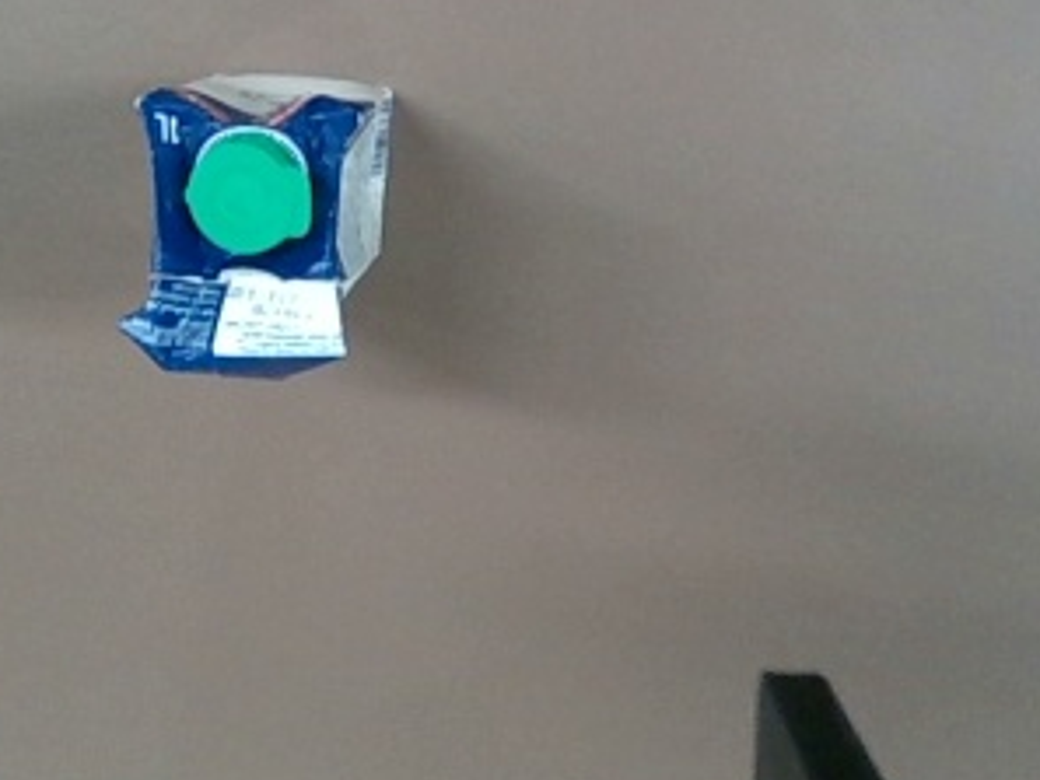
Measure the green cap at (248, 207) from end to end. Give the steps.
True size ≈ 3.3 cm
Endpoints: (248, 127), (248, 253)
Size in pixels = 253 − 127 = 126 px
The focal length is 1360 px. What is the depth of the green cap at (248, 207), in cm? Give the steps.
Distance = focal length × true size ÷ size in pixels = 1360 × 3.3 ÷ 126 = 35.6 cm
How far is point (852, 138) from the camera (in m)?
0.56
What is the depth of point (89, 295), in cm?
56.6
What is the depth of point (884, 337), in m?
0.57
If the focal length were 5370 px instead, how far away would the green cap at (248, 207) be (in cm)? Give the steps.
Distance = focal length × true size ÷ size in pixels = 5370 × 3.3 ÷ 126 = 140.6 cm
